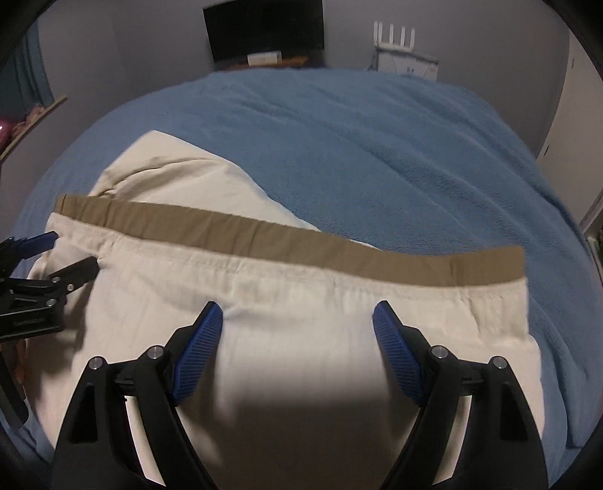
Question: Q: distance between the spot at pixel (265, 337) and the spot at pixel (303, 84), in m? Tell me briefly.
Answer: They're about 0.581 metres apart.

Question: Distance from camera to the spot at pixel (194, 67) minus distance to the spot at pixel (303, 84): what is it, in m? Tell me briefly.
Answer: Around 0.700 metres deeper.

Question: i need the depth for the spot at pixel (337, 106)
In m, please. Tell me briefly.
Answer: About 0.393 metres.

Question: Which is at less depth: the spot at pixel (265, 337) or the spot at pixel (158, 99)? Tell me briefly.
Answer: Looks like the spot at pixel (265, 337).

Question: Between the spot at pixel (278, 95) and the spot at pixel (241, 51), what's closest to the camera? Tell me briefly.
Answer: The spot at pixel (278, 95), I think.

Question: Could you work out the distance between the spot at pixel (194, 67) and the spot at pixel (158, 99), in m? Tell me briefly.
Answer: Estimated: 1.022 metres.

